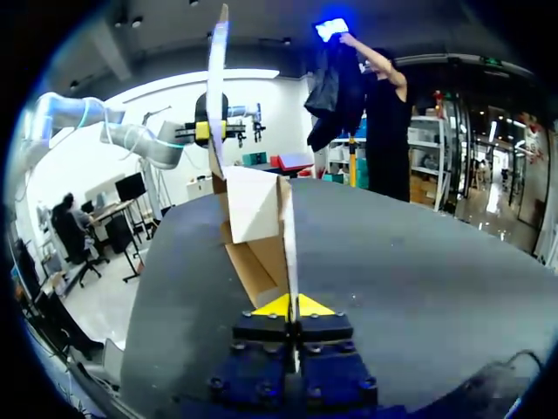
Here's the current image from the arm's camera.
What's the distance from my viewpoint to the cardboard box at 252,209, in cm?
12.8 centimeters

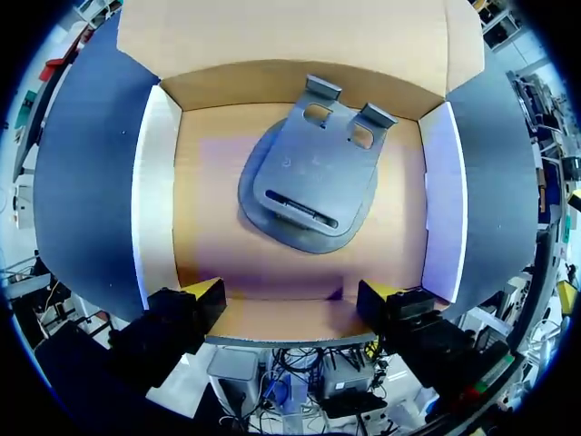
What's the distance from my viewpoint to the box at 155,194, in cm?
9.7 centimeters

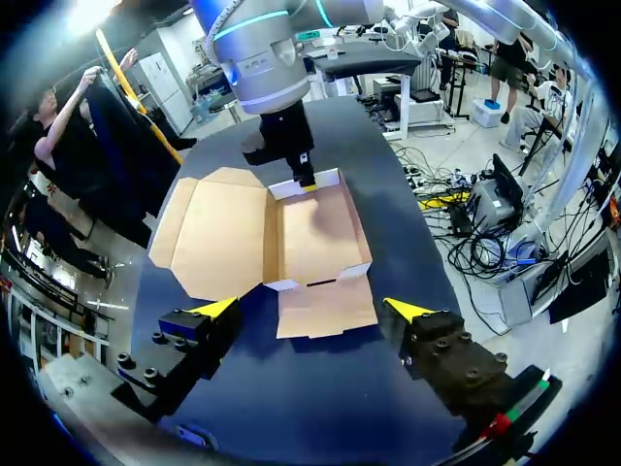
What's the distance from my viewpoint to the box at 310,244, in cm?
33.8 centimeters

